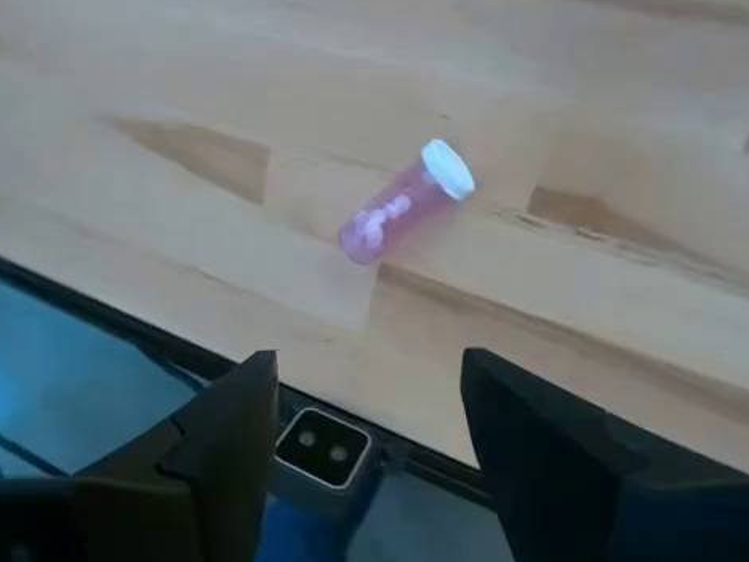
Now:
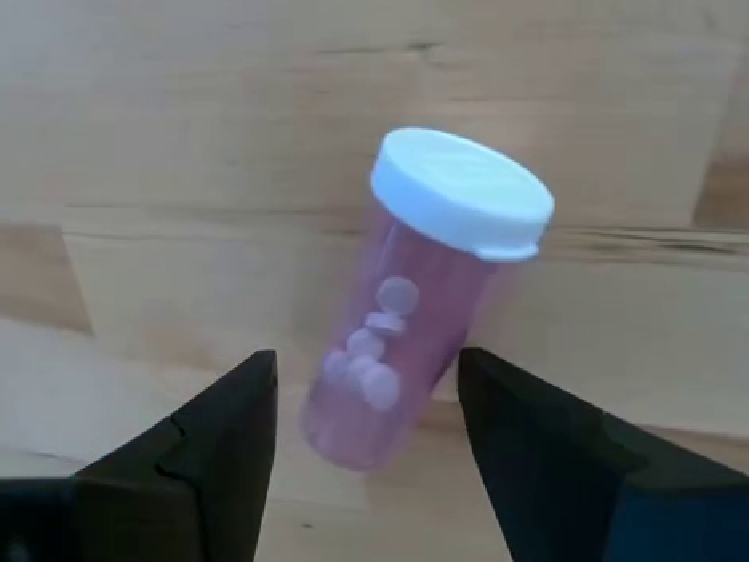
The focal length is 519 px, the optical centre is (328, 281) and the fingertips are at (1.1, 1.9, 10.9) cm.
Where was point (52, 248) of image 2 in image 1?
[261, 157]
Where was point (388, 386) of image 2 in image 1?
[377, 237]
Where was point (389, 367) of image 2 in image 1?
[382, 230]
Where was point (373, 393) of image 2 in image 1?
[371, 237]
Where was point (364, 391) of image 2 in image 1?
[367, 235]
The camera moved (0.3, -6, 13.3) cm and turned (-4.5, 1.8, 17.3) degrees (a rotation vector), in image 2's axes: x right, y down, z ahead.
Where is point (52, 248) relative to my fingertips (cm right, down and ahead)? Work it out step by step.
In image 1: (261, 157)
Lens distortion: small
Without the rotation = (261, 157) rotated by (4.5, -1.8, -17.3) degrees = (202, 142)
Parallax in x = 202 - 52 = 150 px
Pixels from centre = 202 - 328 = -126 px
Depth = (focal length * move right - pixels from centre * move ahead) / parallax = (519 * 0.3 - (-126) * 13.3) / 150 = (155.7 - (-1675.8)) / 150 = 1831.5 / 150 = 12.2 cm
Right of the camera = (x - centre x) * depth / focal length = (52 - 328) * 12.2 / 519 = -6.5 cm
Down from the camera = (y - centre y) * depth / focal length = (248 - 281) * 12.2 / 519 = -0.8 cm
Offset = (right, down, depth) - fingertips = (-6.5, -0.8, 12.2) - (1.1, 1.9, 10.9) = (-7.6, -2.7, 1.3) cm
Between the fingers? no
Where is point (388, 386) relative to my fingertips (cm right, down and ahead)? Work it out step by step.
In image 1: (377, 237)
Lens distortion: small
Without the rotation = (377, 237) rotated by (4.5, -1.8, -17.3) degrees = (340, 186)
Parallax in y = 186 - 386 = -200 px
Pixels from centre = 186 - 281 = -95 px
Depth = (focal length * move down - pixels from centre * move ahead) / parallax = (519 * (-6) - (-95) * 13.3) / (-200) = (-3114 - (-1263.5)) / (-200) = -1850.5 / (-200) = 9.3 cm
Right of the camera = (x - centre x) * depth / focal length = (388 - 328) * 9.3 / 519 = 1.1 cm
Down from the camera = (y - centre y) * depth / focal length = (386 - 281) * 9.3 / 519 = 1.9 cm
Offset = (right, down, depth) - fingertips = (1.1, 1.9, 9.3) - (1.1, 1.9, 10.9) = (0.0, 0.0, -1.6) cm
Between the fingers? yes
